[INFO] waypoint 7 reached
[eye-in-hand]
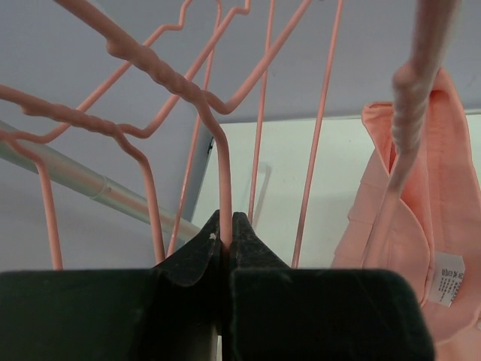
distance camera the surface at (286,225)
21.2 inches
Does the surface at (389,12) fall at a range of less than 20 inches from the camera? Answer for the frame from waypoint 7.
Yes
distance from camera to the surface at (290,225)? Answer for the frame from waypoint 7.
21.1 inches
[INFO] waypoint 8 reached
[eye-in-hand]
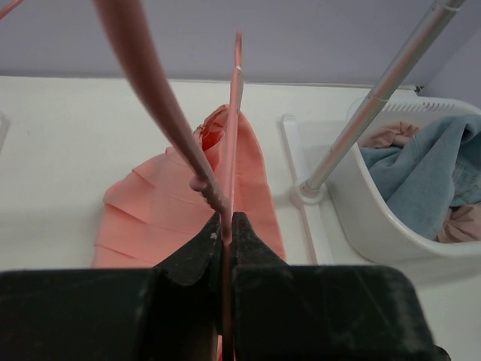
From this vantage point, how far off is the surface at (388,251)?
17.3 inches
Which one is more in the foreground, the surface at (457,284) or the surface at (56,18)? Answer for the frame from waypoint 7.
The surface at (457,284)
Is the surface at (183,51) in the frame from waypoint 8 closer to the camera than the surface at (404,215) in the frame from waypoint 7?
No
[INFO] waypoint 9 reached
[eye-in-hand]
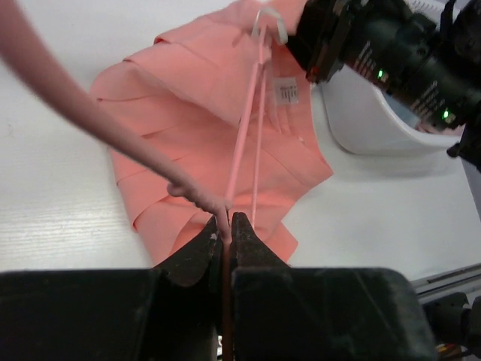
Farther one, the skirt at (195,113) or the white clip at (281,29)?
The skirt
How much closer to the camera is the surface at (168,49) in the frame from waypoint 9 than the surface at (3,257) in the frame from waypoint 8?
2.5 inches
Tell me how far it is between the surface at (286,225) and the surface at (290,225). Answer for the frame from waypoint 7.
0.3 inches
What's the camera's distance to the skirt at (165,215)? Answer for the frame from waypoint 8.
17.1 inches
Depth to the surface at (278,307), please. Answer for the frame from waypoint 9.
1.2 inches
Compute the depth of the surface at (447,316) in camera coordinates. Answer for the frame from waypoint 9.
20.0 inches
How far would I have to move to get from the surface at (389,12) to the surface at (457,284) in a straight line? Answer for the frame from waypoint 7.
13.1 inches
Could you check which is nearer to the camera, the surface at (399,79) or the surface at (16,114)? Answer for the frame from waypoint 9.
The surface at (399,79)
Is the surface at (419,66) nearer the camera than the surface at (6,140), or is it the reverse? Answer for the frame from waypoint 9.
The surface at (419,66)
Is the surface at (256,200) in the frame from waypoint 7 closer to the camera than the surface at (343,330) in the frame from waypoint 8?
No
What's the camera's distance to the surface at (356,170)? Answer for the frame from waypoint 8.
17.6 inches
